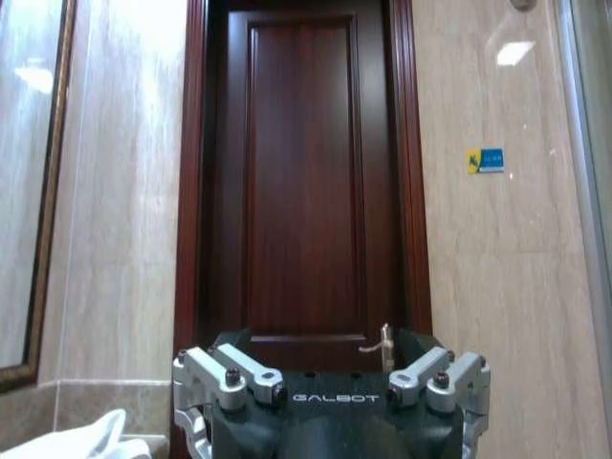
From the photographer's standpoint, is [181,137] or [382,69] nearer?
[181,137]

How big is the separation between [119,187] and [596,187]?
1542 mm

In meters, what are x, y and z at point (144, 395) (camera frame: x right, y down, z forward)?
(-0.504, 0.370, 0.954)

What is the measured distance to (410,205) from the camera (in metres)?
1.00

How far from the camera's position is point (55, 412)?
951 millimetres

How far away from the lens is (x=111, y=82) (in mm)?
1128

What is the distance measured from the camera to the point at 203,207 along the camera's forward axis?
106.5cm

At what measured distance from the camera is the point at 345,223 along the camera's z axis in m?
1.12

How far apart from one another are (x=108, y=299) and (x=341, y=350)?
78.1 centimetres

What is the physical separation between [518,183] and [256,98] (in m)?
0.95

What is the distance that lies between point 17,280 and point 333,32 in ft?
4.25

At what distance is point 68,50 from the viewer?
3.364 ft

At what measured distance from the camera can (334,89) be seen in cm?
119.6

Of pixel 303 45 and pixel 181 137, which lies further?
pixel 303 45

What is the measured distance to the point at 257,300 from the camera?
1.10 meters

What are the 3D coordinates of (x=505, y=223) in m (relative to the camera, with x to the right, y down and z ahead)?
(0.628, -0.028, 0.992)

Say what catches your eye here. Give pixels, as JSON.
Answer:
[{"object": "towel", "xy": [91, 443]}]
